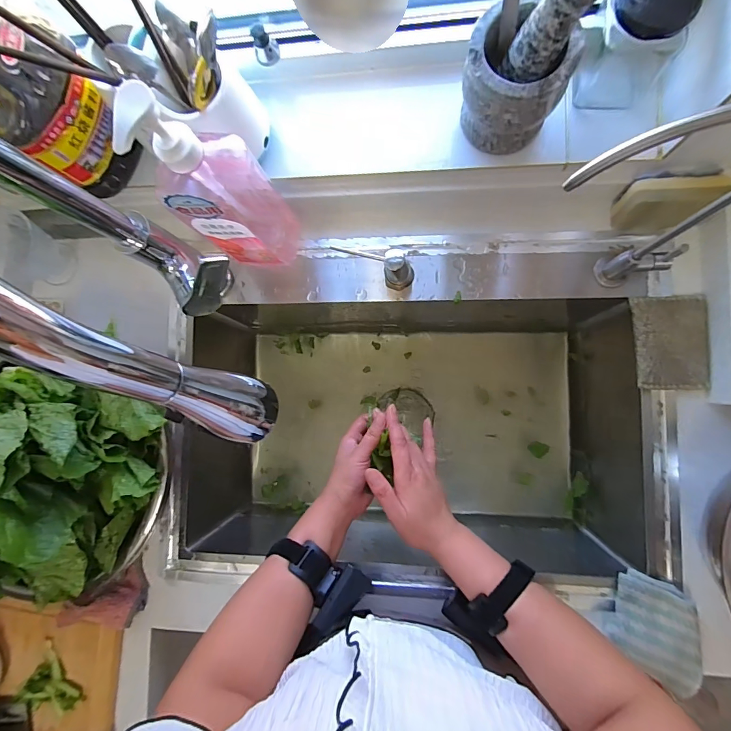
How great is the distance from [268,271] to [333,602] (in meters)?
0.429

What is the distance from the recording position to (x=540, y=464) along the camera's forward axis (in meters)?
0.703

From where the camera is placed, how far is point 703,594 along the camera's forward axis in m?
0.464

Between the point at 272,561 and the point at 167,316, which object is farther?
the point at 167,316

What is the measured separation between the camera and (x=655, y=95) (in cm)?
45.6

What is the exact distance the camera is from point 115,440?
426 mm

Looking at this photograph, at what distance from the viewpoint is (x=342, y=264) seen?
0.562 m

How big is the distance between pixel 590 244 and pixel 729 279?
15.4cm

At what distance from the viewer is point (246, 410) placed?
11.17 inches

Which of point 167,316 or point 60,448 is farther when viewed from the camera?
point 167,316

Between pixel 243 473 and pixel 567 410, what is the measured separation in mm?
594

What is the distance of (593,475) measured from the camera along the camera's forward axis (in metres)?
0.631

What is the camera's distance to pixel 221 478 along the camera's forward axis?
71.0cm

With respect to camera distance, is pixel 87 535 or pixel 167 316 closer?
pixel 87 535

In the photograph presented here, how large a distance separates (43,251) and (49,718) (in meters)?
0.651

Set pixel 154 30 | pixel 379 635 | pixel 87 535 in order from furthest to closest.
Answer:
pixel 87 535, pixel 154 30, pixel 379 635

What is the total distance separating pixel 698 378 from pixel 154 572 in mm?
767

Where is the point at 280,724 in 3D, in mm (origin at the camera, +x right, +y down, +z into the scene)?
(-53, 224, 245)

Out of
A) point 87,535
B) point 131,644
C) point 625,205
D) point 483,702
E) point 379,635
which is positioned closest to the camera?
point 483,702

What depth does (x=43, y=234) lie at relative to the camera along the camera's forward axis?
1.843ft

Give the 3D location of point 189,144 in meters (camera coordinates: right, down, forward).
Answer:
(-0.150, -0.188, 0.335)

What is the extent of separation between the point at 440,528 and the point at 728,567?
0.280 metres

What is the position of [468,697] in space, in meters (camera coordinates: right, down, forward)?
(0.069, 0.221, 0.262)
